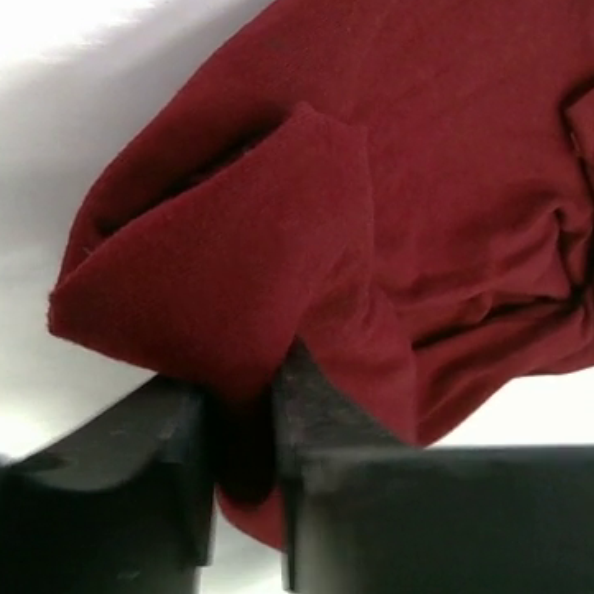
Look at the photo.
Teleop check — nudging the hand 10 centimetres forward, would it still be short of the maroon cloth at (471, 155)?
No
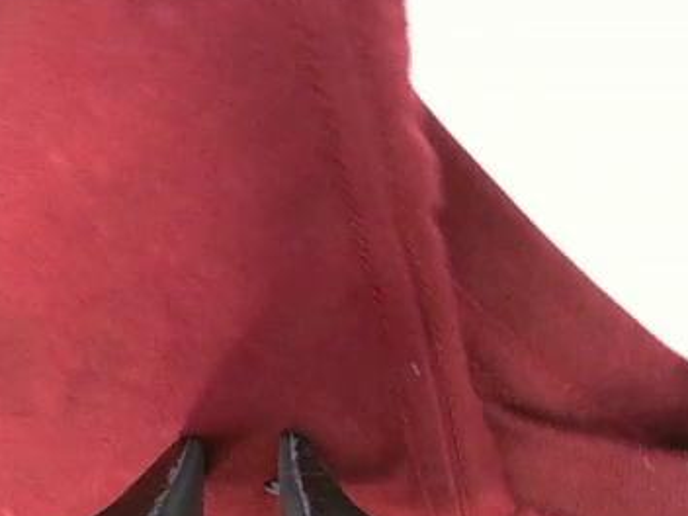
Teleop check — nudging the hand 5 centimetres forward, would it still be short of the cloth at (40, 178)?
No
